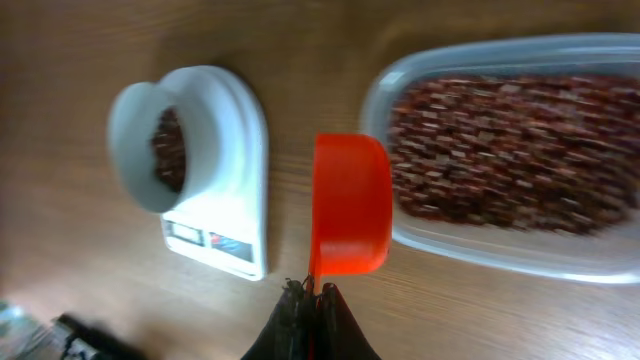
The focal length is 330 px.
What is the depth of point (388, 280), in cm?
29.0
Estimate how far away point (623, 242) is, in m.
0.166
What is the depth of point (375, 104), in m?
0.197
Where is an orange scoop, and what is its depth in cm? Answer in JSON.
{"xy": [352, 173], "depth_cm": 10.2}
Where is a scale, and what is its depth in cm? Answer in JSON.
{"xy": [212, 215], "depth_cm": 35.6}
